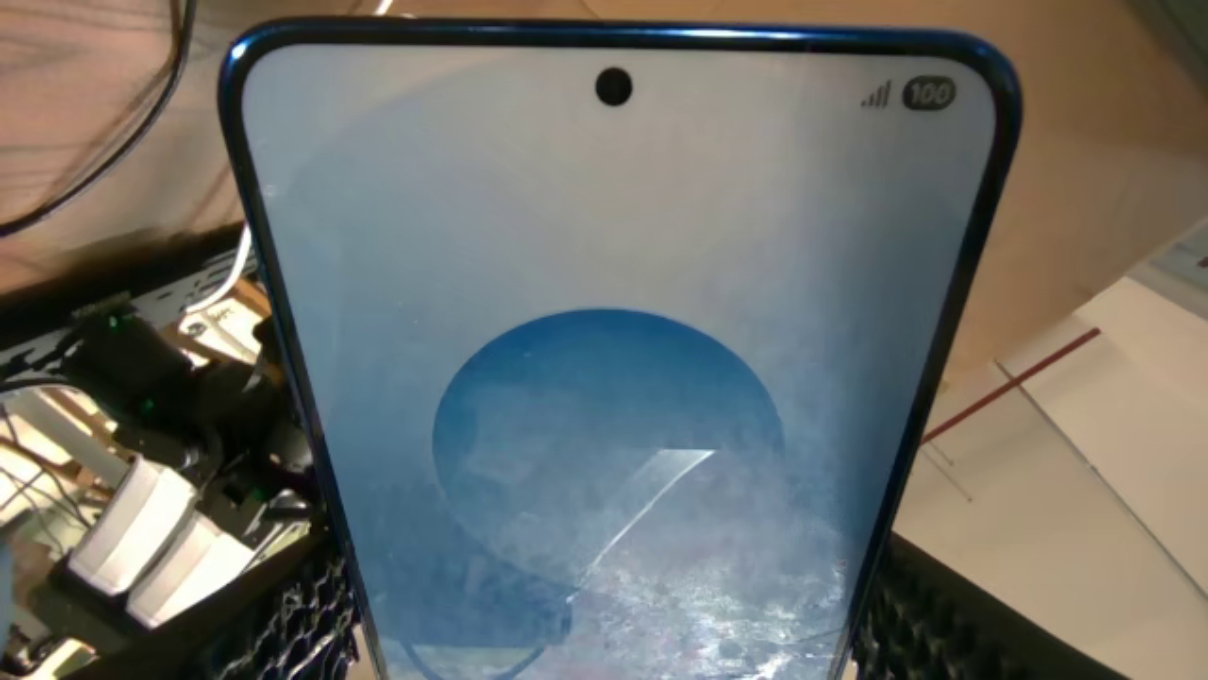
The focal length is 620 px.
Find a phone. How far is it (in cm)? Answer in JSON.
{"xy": [618, 229], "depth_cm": 6.4}
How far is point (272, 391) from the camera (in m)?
0.457
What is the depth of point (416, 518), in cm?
8.2
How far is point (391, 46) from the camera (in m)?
0.057
